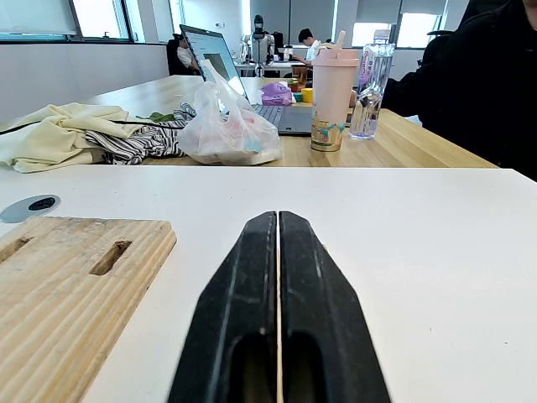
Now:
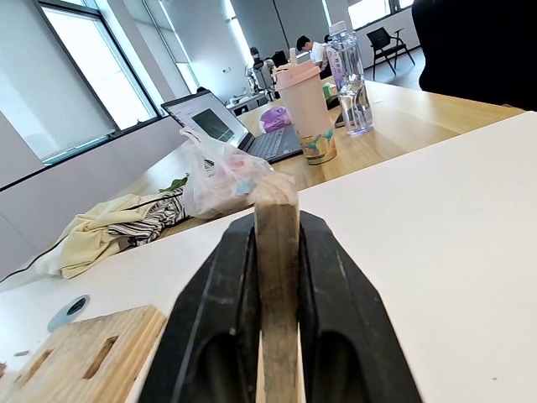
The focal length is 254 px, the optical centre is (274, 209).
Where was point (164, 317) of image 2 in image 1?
[175, 239]
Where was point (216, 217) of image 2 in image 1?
[212, 164]
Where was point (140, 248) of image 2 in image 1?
[120, 167]
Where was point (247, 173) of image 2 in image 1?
[259, 132]
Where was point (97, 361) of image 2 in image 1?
[104, 261]
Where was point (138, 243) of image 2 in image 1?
[115, 162]
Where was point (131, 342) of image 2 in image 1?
[149, 251]
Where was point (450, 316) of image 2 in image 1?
[453, 292]
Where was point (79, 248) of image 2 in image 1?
[47, 142]
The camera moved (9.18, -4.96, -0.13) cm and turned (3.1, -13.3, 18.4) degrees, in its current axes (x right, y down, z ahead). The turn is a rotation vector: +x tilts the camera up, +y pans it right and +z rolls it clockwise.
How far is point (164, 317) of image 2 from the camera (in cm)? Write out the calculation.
In image 1: (175, 239)
Lens distortion: small
With the camera's turn undone = (175, 239) rotated by (-3.1, 13.3, -18.4) degrees = (252, 270)
Disparity in x = 252 - 164 = 88 px
Pixels from centre = 252 - 274 = -22 px
Depth = (focal length · move right - pixels from centre · move ahead) / disparity = (254 · 9.18 - (-22) · (-0.13)) / 88 = (2331.72 - 2.86) / 88 = 2328.86 / 88 = 26.5 cm
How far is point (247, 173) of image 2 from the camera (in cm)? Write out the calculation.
In image 1: (259, 132)
Lens distortion: small
With the camera's turn undone = (259, 132) rotated by (-3.1, 13.3, -18.4) degrees = (296, 146)
Disparity in x = 296 - 247 = 49 px
Pixels from centre = 296 - 274 = 22 px
Depth = (focal length · move right - pixels from centre · move ahead) / disparity = (254 · 9.18 - 22 · (-0.13)) / 49 = (2331.72 - (-2.86)) / 49 = 2334.58 / 49 = 47.6 cm
